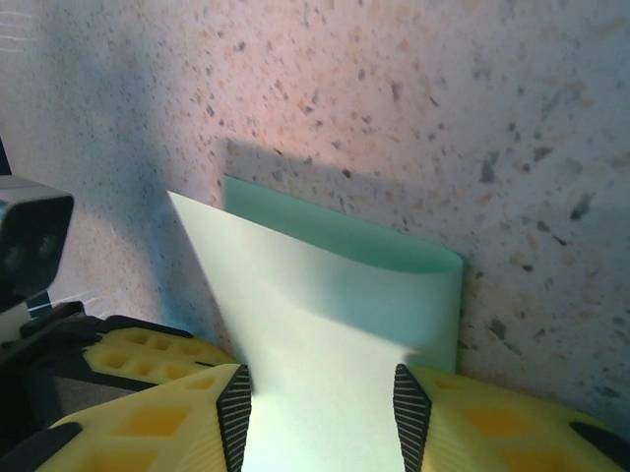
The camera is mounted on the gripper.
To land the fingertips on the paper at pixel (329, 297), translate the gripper 2 millimetres right, 8 millimetres up and 24 millimetres forward.
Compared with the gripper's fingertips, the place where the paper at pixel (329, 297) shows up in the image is higher.
